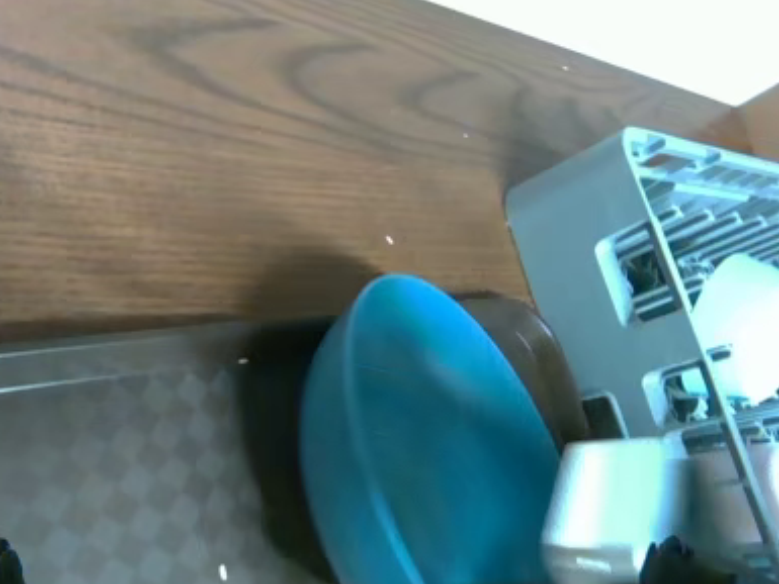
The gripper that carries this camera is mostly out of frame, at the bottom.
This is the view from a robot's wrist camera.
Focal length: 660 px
How far in front of the tool tip does the light blue cup sit along the tool axis, ignoring sideways offset? (in centimeters) A rough figure will do. Number only.
22
hmm, the light blue cup... left of my hand or right?
right
